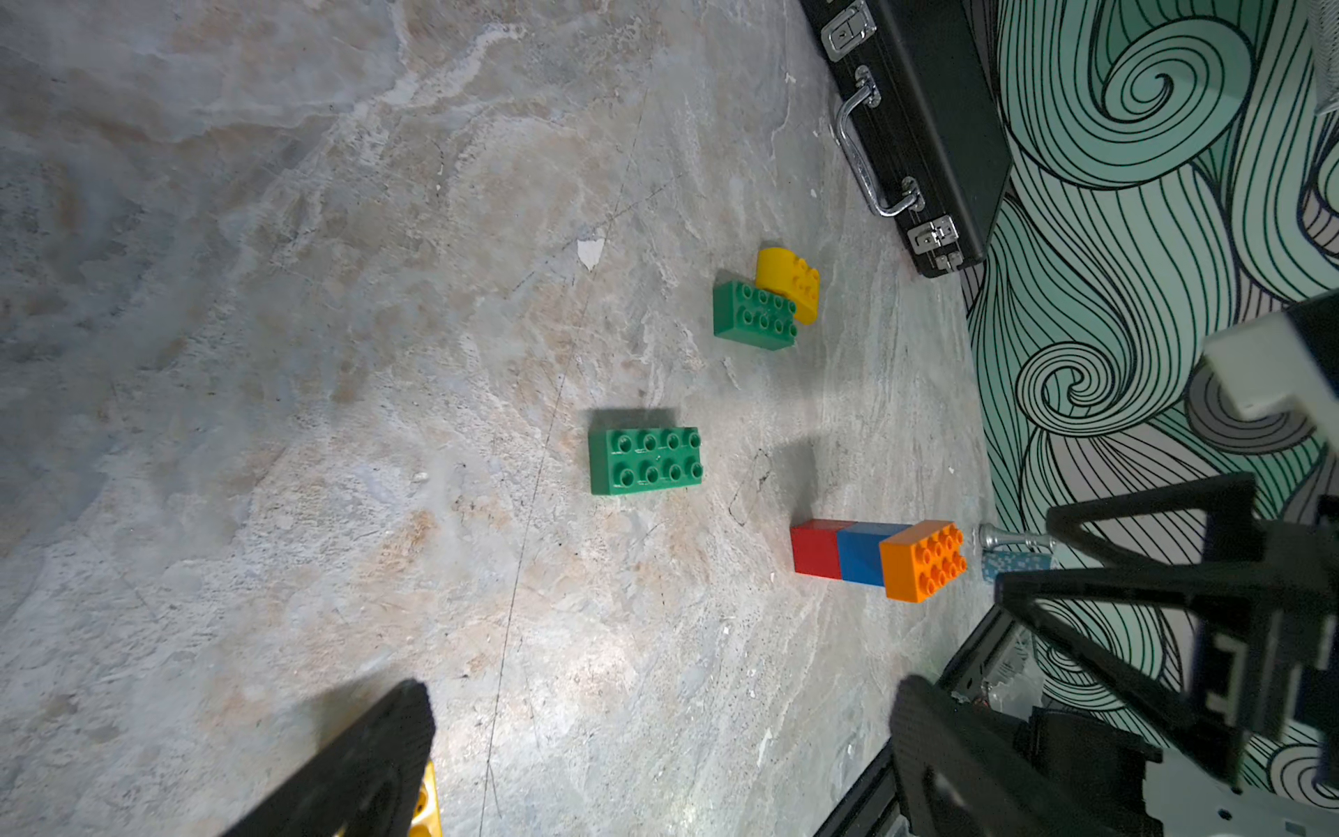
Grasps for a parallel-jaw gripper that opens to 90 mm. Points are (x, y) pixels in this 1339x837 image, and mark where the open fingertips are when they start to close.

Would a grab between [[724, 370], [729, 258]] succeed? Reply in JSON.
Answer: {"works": true}

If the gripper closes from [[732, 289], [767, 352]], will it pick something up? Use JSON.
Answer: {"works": false, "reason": "too_narrow"}

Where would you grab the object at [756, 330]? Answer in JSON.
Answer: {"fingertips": [[743, 269], [767, 377]]}

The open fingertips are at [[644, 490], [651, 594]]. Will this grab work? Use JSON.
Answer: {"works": false, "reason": "finger_hits_object"}

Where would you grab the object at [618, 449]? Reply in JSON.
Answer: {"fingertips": [[640, 410], [646, 509]]}

